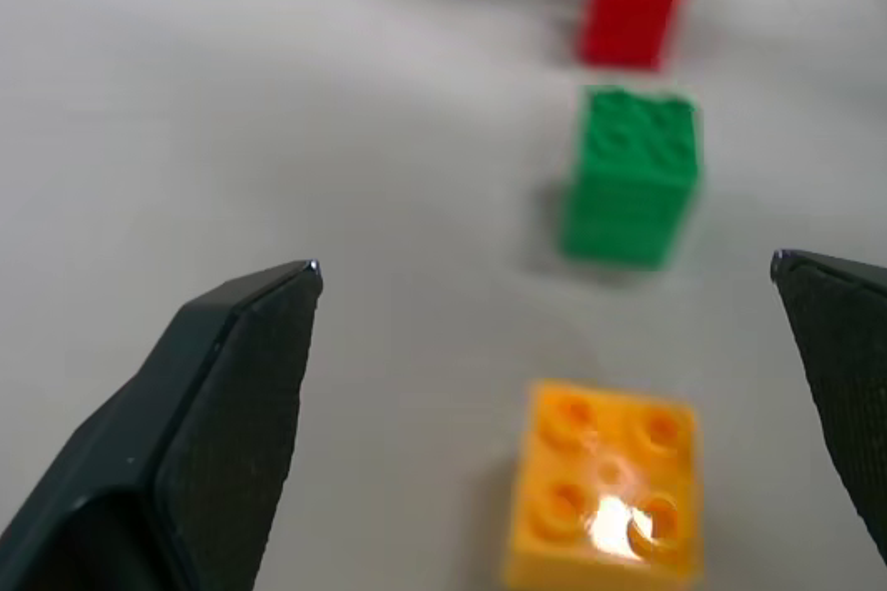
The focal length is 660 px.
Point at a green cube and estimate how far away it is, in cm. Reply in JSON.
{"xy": [636, 170], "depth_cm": 16.0}
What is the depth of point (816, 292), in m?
0.09
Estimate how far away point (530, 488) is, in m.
0.12
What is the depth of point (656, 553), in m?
0.11
